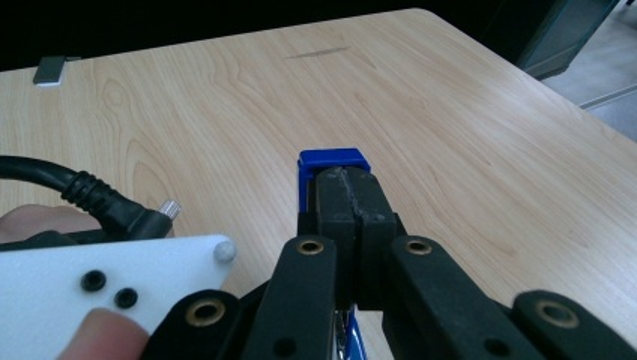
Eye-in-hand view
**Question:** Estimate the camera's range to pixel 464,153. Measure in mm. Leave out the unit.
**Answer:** 310

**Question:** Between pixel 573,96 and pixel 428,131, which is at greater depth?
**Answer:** pixel 573,96

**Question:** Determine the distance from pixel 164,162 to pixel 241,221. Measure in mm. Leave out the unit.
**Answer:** 88

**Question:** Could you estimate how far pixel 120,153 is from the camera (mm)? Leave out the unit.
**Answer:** 270

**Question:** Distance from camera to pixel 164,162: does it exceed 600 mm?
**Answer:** No.

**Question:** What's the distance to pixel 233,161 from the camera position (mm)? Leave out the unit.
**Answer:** 276

